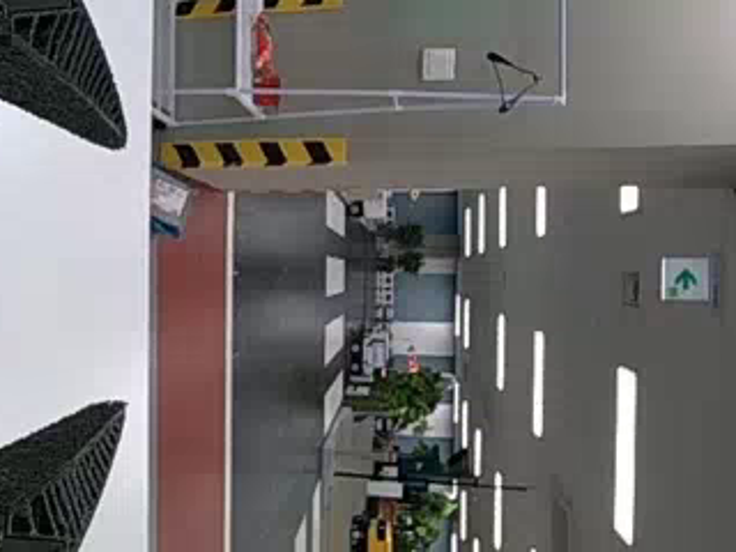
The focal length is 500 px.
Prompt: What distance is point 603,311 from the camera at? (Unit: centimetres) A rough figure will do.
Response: Roughly 433 cm

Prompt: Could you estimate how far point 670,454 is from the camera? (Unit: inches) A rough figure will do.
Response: Roughly 128 in

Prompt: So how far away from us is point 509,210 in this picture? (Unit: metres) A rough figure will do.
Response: Roughly 8.17 m

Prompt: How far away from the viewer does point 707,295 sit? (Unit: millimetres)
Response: Roughly 2763 mm

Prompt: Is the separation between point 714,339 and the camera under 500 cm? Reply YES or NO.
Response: YES

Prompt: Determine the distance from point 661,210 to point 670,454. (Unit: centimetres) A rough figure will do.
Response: Roughly 155 cm

